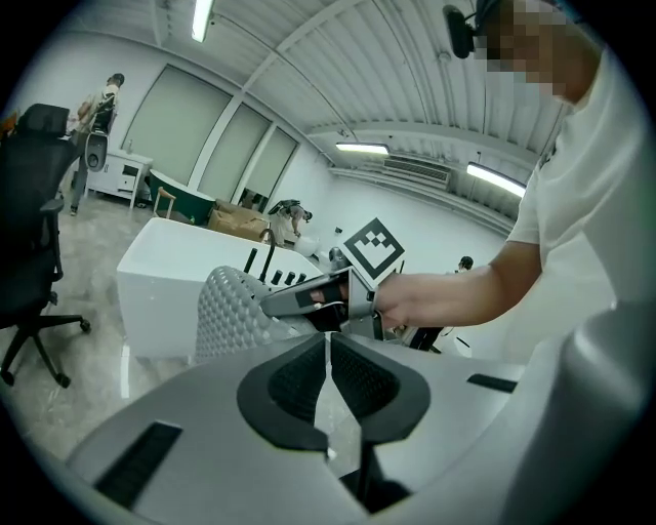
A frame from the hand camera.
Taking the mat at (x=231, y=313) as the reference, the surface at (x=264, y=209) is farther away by 3.38 m.
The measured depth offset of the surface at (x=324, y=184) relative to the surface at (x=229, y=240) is 3.12 m.
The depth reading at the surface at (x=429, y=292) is 0.17 m.
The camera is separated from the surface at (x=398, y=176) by 2.75 m.
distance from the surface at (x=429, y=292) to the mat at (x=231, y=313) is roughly 0.27 m
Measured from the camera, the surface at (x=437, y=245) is 2.57 m away.
